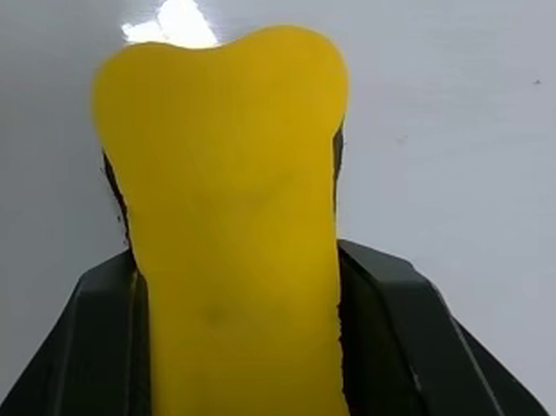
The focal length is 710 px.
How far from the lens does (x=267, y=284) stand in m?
0.086

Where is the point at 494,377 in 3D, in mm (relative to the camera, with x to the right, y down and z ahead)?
(21, 17, 73)

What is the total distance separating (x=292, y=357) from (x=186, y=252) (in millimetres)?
18

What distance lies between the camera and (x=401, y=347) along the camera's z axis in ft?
0.248

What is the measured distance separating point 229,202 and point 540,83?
79 mm

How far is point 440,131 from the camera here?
5.30 inches

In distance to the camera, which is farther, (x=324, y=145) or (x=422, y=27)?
(x=422, y=27)

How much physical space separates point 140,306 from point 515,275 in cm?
7.5

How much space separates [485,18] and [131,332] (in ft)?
0.323

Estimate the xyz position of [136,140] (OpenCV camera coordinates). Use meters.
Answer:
(-0.018, -0.009, 0.090)

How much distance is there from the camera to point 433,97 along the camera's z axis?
0.136m

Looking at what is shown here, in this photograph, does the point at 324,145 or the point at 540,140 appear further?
the point at 540,140

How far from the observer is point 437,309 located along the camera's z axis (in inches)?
3.18

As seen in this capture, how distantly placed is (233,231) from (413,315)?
0.90 inches

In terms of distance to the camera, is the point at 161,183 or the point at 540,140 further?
the point at 540,140

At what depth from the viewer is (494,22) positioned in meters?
0.140

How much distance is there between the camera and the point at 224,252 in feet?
0.281

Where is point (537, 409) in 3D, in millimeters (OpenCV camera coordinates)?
(24, 19, 71)

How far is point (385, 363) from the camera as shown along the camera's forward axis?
79mm

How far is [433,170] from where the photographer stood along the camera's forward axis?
0.435 ft
